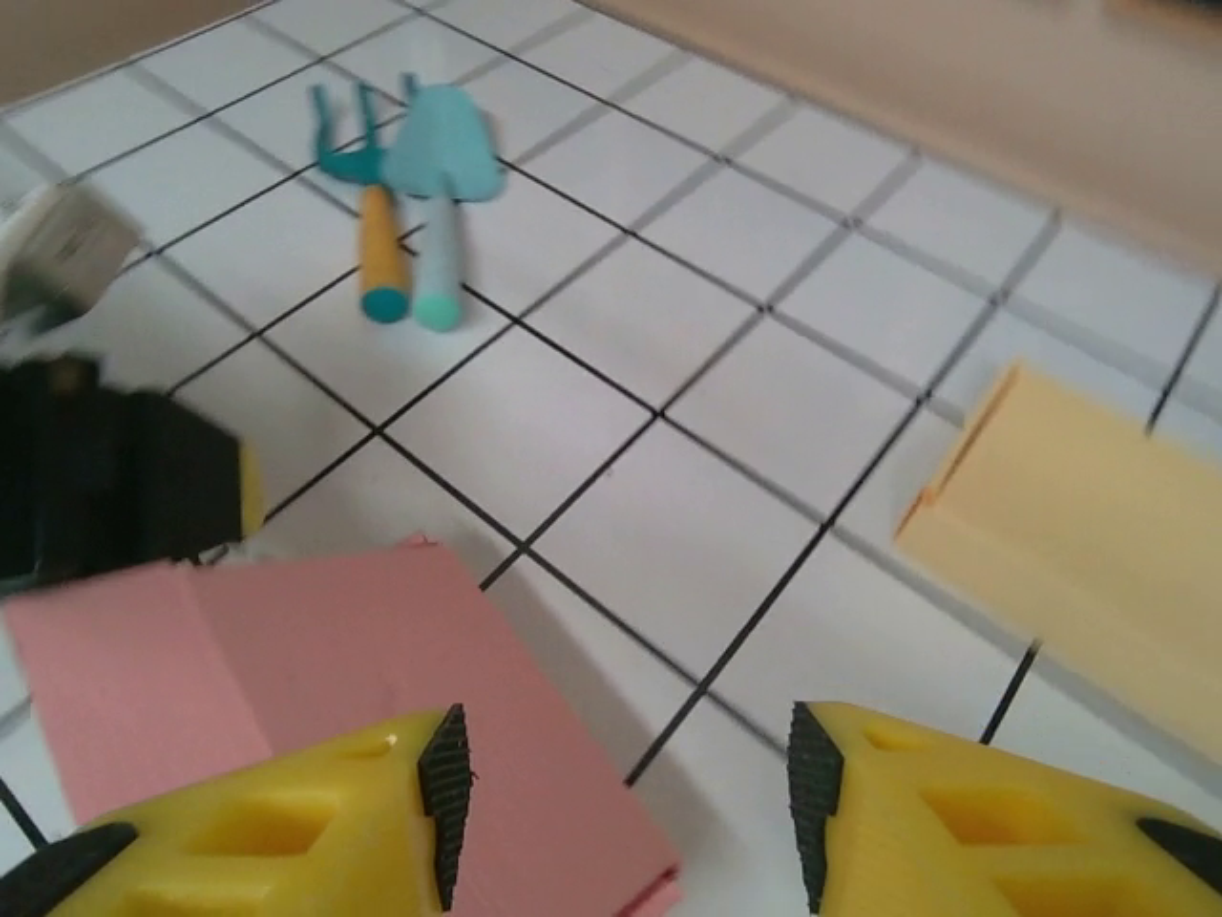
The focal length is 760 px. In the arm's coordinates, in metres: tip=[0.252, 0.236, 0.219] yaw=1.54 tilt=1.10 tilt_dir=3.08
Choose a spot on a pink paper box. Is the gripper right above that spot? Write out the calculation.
Pink paper box: at (176, 677)
Where the gripper would land: (599, 905)
Gap right in the image ~ -0.108 m
Gap up in the image ~ 0.043 m
Image right, in the arm's axes = (cos(yaw), sin(yaw)) = (cos(1.54), sin(1.54)) = (0.031, 1.000)
Image up, in the arm's axes = (-sin(yaw), cos(yaw)) = (-1.000, 0.031)
Move = gap right * image right + gap up * image up = -0.108 * (0.031, 1.000) + 0.043 * (-1.000, 0.031) = (-0.046, -0.107) m
New position = tip + move = (0.252, 0.236) + (-0.046, -0.107) = (0.206, 0.129) m
Length of the move = sqrt((-0.046)**2 + (-0.107)**2) = 0.116 m
Lined up (within 0.02 m)? 0.116 >= 0.02, so no
